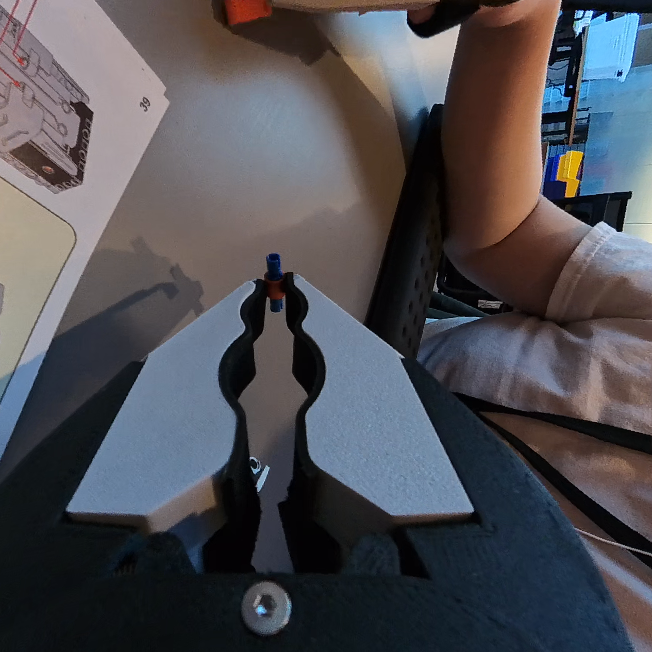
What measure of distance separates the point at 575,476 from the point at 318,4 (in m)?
0.35

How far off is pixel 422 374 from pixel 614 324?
358 millimetres

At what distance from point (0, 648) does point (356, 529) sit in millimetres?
49

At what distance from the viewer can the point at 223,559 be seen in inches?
7.69

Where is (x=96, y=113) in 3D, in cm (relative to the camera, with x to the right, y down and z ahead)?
(-6.7, -6.2, 11.2)

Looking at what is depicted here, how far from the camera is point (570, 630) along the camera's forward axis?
0.06 metres

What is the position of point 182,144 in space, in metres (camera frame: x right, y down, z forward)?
(-0.053, -0.065, 0.143)

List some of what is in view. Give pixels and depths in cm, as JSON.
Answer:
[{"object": "small blue pin", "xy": [272, 263], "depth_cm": 13.4}]

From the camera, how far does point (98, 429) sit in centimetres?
7.4

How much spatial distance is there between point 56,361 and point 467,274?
410mm

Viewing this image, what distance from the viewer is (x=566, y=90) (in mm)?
4871

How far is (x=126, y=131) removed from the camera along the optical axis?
0.399ft

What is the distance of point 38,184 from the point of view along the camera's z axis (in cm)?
10.0

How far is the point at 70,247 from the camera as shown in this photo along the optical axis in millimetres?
110

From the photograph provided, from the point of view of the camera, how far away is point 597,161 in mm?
5227
